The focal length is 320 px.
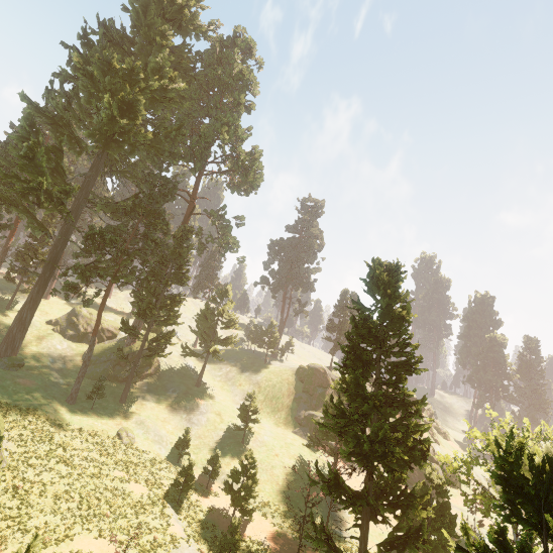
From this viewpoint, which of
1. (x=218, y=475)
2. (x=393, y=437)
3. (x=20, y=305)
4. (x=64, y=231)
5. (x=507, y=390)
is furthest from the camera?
(x=507, y=390)

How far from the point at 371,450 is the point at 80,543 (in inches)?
757

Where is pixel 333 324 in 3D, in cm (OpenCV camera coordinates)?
(1137, 949, 6628)

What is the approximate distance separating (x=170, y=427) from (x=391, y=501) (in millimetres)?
27759

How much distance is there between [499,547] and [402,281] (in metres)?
15.8

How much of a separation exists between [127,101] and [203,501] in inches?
1695

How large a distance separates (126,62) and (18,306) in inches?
1591

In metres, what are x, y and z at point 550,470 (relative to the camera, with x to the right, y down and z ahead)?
(8.36, 5.91, 10.67)

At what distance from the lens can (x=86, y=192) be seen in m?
40.6

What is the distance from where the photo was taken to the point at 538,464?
10.8 metres

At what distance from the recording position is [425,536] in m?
20.2

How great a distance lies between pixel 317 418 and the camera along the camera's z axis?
165 feet

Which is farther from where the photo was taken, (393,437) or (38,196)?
(38,196)

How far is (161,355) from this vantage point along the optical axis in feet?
140

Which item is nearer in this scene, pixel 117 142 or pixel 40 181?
pixel 40 181

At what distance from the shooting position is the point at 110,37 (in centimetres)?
4229

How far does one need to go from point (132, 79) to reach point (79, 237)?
166 feet

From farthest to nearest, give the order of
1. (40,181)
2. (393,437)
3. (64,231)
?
(64,231)
(40,181)
(393,437)

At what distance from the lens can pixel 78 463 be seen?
89.8ft

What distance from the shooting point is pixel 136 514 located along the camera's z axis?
24622mm

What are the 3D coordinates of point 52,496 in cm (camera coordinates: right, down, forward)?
(-1580, 1551, 2299)

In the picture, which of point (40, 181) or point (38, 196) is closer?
point (40, 181)

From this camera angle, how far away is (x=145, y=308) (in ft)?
130
